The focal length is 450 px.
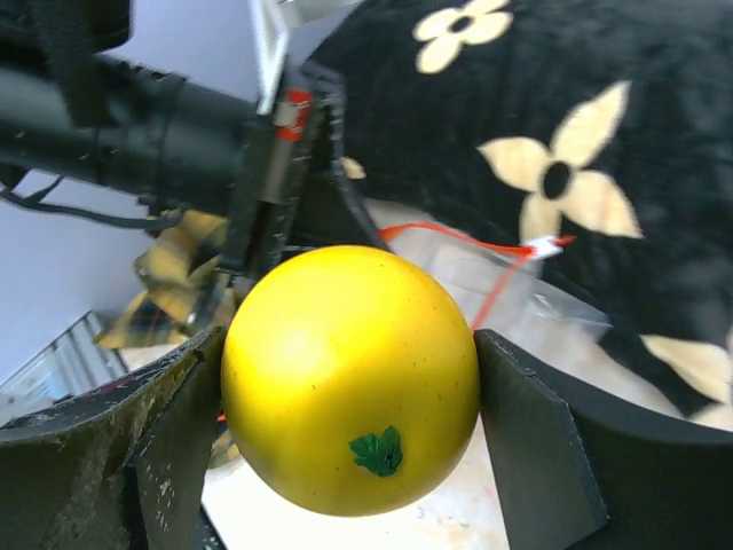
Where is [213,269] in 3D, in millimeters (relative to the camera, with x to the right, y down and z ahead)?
(-179, -11, 526)

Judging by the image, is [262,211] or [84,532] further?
[262,211]

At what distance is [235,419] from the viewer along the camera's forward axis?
118mm

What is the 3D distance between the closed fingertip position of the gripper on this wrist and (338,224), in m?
0.10

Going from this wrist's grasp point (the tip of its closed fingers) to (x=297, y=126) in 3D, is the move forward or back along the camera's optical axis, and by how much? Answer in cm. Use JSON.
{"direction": "forward", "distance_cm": 2.8}

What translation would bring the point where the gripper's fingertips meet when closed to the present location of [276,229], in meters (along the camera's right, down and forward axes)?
(-0.037, -0.043, 0.057)

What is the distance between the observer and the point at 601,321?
39.6 centimetres

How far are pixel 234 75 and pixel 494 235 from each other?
477 mm

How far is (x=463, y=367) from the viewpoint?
4.73 inches

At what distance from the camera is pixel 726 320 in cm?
33.9

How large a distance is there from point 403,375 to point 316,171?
0.423ft

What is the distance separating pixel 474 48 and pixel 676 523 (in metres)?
0.47

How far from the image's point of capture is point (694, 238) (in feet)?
1.09

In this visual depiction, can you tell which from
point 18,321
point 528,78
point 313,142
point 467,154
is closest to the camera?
point 313,142

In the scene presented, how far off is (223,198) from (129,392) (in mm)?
127

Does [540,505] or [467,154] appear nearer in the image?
[540,505]

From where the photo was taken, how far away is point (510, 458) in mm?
116

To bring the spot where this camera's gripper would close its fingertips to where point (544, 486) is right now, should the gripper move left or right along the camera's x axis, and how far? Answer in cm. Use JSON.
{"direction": "right", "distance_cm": 4.2}

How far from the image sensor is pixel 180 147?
187 mm

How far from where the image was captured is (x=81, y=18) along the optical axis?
154mm

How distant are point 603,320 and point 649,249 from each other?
0.254ft

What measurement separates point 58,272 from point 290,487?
712 millimetres

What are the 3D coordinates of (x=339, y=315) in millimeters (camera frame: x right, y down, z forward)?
(-7, 9, 110)

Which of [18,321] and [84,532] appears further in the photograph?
[18,321]

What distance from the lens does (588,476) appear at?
0.08 m

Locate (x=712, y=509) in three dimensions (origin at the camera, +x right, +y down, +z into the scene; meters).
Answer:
(0.043, 0.029, 0.055)

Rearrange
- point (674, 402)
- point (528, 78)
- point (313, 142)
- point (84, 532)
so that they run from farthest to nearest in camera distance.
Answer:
point (528, 78), point (674, 402), point (313, 142), point (84, 532)
